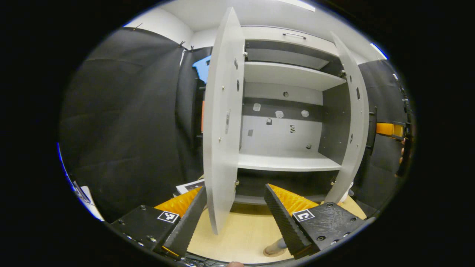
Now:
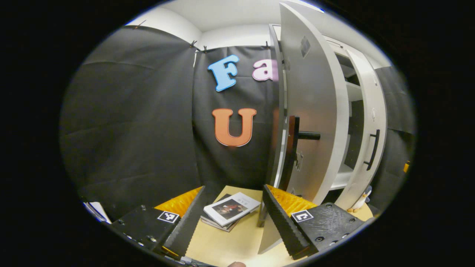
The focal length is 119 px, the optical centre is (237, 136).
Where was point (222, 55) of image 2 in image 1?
[205, 54]
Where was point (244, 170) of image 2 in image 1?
hidden
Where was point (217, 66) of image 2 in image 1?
[200, 64]
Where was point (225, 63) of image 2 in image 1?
[207, 61]
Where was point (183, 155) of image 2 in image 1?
[166, 143]
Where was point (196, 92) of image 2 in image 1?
[181, 86]
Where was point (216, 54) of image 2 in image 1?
[200, 53]
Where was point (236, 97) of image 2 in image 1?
hidden
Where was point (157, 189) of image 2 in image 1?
[140, 171]
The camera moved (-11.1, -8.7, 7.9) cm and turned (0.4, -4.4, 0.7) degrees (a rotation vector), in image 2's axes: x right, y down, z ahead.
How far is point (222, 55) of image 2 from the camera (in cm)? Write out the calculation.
Match in image 1: (205, 54)
Lens distortion: too large to triangulate
Depth by eye ≈ 76.5 cm
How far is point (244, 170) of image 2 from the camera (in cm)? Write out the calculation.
Match in image 1: hidden, so can't triangulate
Depth by eye ≈ 94.7 cm
